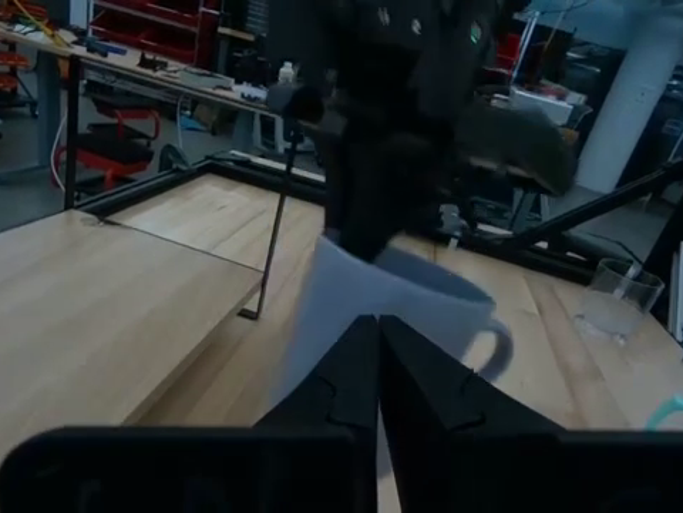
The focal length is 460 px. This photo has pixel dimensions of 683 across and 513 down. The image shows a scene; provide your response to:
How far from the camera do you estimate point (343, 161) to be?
0.23 metres

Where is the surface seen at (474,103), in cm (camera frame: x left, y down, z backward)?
(-5.4, -6.2, -18.7)

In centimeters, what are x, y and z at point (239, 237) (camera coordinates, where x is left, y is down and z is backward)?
(12.5, -2.4, -56.6)

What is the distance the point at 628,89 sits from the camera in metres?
4.09

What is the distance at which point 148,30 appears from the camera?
390.3 centimetres

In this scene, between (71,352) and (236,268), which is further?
(236,268)

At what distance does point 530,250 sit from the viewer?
759 millimetres

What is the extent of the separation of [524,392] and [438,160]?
0.940ft

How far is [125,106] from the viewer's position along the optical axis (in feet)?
11.38

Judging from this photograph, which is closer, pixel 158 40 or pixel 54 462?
pixel 54 462

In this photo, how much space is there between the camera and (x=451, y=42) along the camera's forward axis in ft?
0.70

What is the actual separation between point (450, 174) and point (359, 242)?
57 millimetres

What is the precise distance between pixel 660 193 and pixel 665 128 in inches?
171.71

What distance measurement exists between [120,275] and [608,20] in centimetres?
474.7

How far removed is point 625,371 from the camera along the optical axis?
50.5 cm

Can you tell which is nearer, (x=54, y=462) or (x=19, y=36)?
(x=54, y=462)

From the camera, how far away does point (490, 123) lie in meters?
0.18
